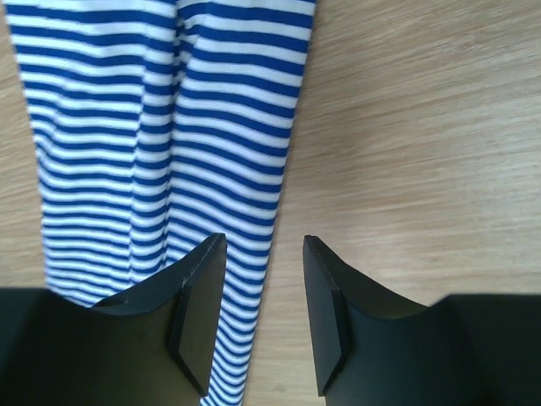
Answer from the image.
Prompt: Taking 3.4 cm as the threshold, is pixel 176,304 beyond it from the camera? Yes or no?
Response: Yes.

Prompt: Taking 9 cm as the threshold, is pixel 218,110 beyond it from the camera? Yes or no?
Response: Yes.

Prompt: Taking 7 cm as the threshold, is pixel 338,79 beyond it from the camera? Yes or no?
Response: Yes.

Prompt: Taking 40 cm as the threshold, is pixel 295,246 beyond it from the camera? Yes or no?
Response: No.

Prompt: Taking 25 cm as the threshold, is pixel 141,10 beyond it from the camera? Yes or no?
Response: No.

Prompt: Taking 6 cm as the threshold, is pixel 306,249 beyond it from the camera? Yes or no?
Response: Yes.

